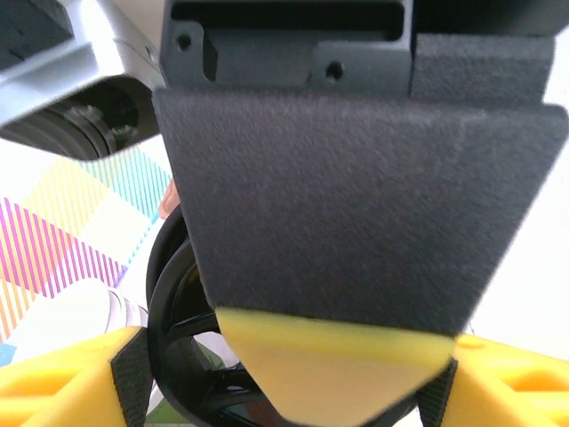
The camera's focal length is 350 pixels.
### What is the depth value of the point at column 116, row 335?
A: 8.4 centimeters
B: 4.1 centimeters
A

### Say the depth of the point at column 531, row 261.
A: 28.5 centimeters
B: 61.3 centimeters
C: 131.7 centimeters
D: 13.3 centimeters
A

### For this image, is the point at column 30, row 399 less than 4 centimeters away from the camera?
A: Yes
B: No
B

